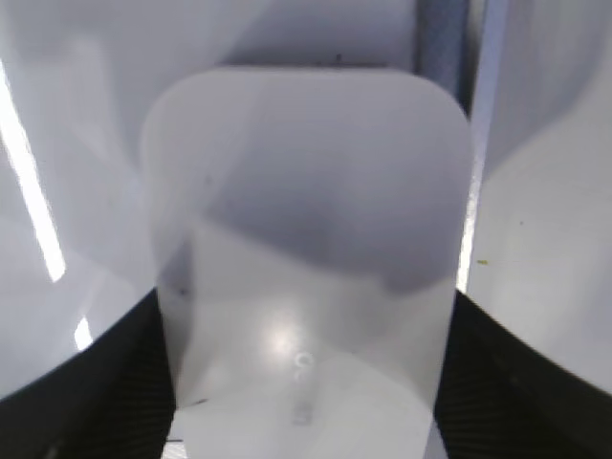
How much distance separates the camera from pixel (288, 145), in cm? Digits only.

8.1

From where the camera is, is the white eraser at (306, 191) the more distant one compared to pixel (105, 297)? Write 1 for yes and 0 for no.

0

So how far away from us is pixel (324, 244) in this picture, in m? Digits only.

0.088

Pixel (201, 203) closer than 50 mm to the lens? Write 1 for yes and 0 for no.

0

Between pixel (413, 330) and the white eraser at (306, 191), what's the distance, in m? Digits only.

0.037

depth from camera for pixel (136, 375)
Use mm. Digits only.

82

